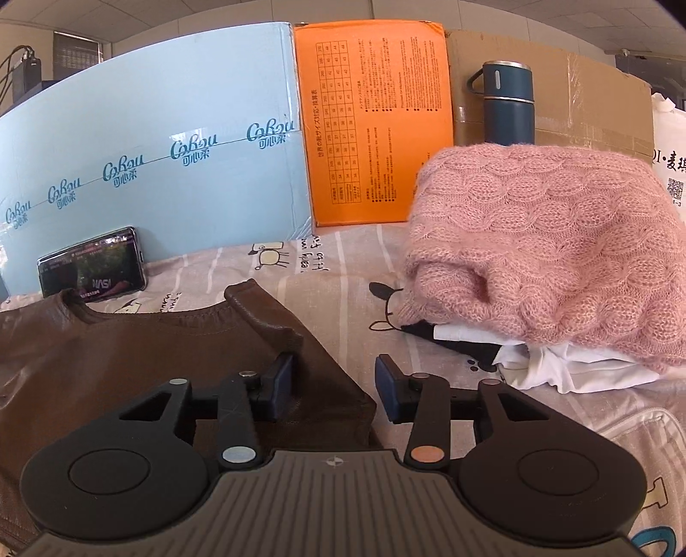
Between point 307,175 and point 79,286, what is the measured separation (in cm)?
31.5

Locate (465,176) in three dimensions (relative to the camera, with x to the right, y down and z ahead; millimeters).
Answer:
(88, -72, 191)

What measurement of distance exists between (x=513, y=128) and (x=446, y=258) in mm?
270

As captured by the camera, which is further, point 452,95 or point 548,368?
point 452,95

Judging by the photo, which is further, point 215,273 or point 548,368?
point 215,273

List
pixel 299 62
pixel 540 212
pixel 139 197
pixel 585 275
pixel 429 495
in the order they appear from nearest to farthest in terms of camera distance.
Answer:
pixel 429 495 → pixel 585 275 → pixel 540 212 → pixel 139 197 → pixel 299 62

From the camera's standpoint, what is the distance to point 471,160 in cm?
19.0

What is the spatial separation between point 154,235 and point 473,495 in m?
0.389

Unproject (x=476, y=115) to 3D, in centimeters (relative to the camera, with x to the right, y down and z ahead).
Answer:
(19.5, -23.0, 35.8)

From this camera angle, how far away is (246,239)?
1.239 feet

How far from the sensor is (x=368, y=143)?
393 mm

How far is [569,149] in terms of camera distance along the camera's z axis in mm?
162

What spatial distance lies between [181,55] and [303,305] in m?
0.305

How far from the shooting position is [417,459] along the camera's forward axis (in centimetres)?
5.4

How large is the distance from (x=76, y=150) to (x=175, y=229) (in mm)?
168

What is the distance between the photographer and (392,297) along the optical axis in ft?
0.791

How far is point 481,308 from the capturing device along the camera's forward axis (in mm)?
143

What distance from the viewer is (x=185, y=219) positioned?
34.1cm

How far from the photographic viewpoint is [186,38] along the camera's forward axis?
0.811 ft

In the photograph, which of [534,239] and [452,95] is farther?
[452,95]

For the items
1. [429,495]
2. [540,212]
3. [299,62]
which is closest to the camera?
[429,495]

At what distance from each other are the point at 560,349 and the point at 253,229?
0.337 meters

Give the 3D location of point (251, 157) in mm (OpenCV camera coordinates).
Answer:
(-91, -145, 336)
